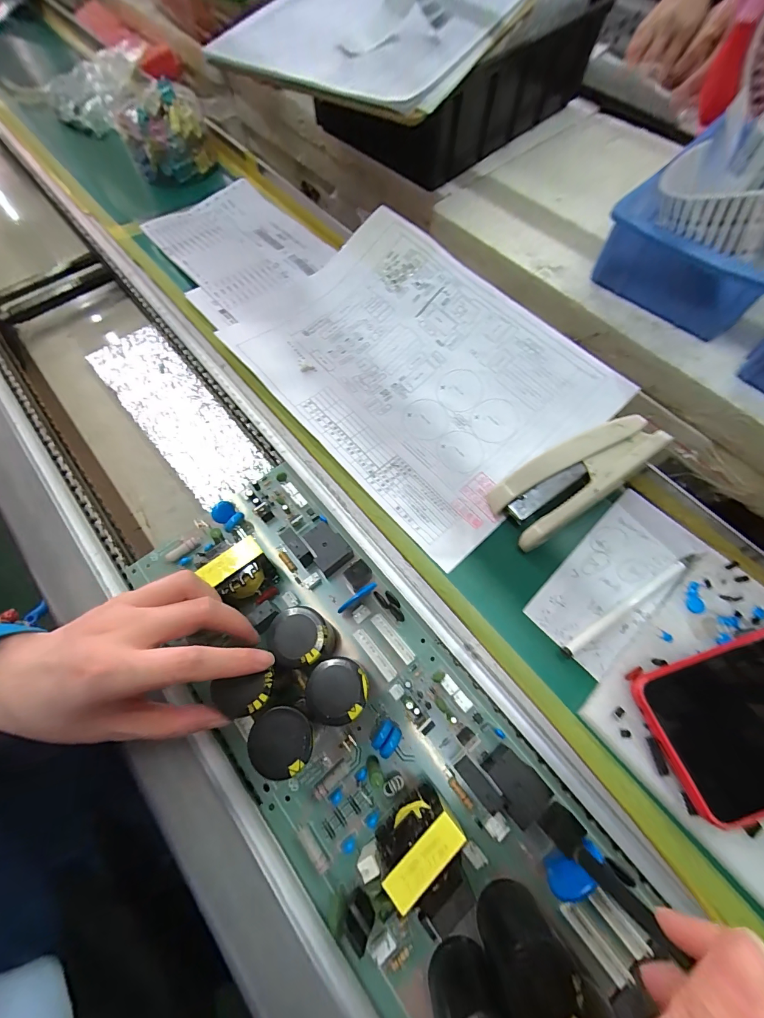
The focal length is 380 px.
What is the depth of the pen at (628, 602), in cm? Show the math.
Opposite edges: (564, 652), (693, 554)
Physical size across the line of sight ~ 11.2 cm
Size in the image = sqrt((693 - 564)**2 + (652 - 554)**2) = 162 px
Distance = focal length * physical size / size in the image = 380 * 11.2 / 162 = 26.3 cm
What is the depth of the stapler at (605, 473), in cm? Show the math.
Opposite edges: (518, 543), (669, 435)
Physical size across the line of sight ~ 13.5 cm
Size in the image = sqrt((669 - 518)**2 + (543 - 435)**2) = 186 px
Distance = focal length * physical size / size in the image = 380 * 13.5 / 186 = 27.6 cm
